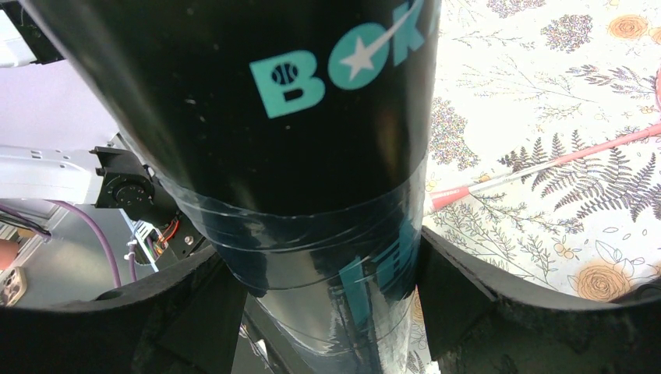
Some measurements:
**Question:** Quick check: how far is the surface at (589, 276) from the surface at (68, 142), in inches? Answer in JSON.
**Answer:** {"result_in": 35.8}

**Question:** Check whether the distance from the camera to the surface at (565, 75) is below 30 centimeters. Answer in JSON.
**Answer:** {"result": false}

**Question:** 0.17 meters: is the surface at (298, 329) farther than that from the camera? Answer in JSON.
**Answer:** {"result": false}

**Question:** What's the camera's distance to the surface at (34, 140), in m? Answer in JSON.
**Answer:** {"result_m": 0.658}

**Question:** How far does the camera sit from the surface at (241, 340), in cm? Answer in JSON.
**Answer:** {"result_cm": 44.4}

